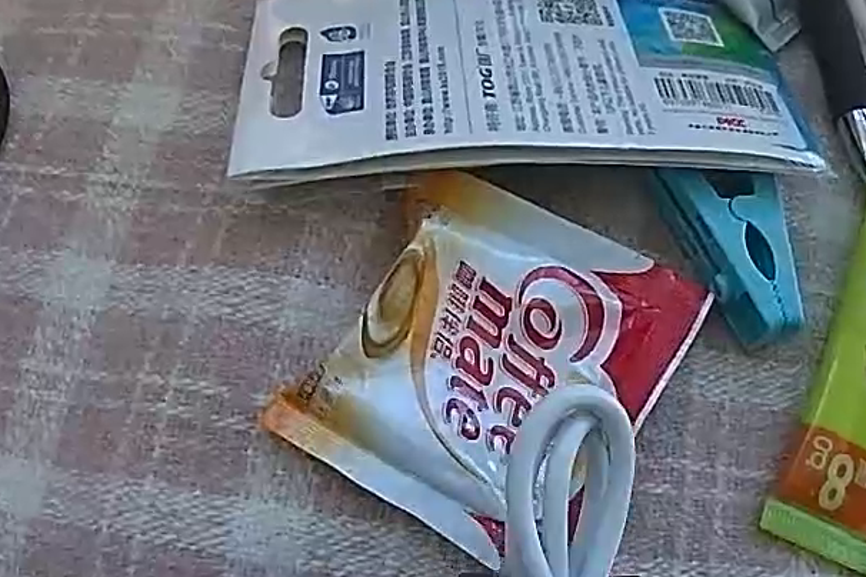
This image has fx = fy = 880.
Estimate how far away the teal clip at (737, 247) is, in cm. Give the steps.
Real size: about 2.1 cm
Opposite edges: (696, 261), (789, 232)
Size in the image = sqrt((789 - 696)^2 + (261 - 232)^2) = 97 px
Distance from the camera = focal length * real size / size in the image = 880 * 2.1 / 97 = 19.1 cm
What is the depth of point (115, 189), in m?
0.17
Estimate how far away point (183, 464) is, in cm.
15.2
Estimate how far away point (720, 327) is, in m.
0.18
